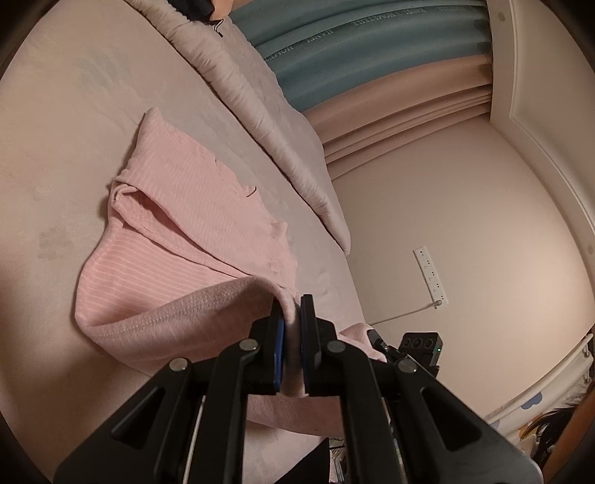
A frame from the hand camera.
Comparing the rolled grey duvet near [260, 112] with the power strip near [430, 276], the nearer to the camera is the rolled grey duvet.
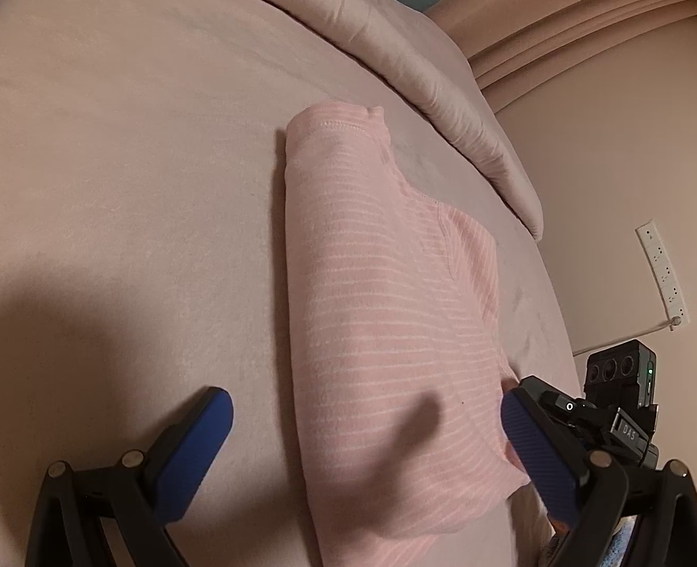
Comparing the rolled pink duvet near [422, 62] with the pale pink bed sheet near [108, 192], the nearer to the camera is the pale pink bed sheet.
